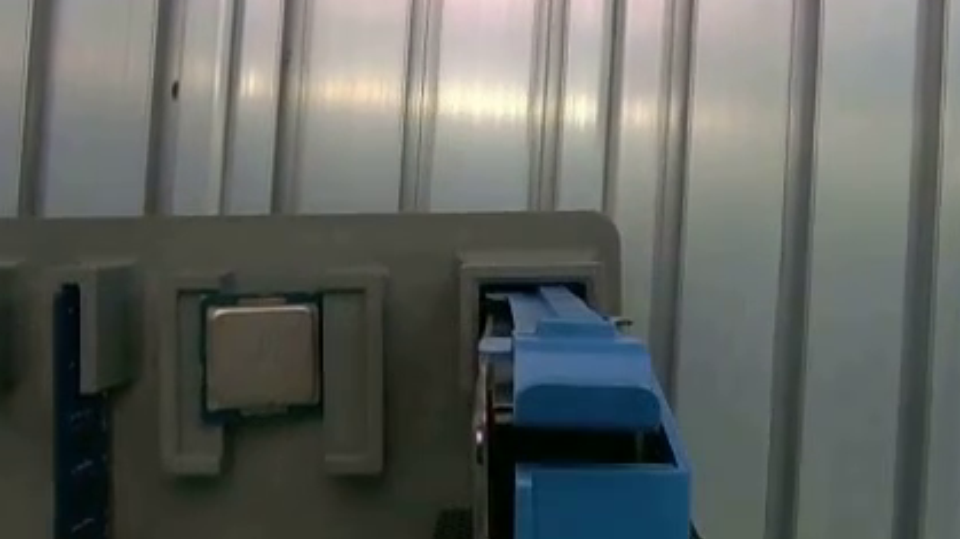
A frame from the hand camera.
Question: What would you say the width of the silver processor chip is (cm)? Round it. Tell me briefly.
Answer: Close to 3 cm.

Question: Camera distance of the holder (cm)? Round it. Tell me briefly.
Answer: The depth is 27 cm.

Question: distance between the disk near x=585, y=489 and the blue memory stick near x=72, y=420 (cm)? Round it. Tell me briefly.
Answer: 19 cm or so.

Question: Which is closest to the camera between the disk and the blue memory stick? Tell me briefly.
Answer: Pretty sure it's the disk.

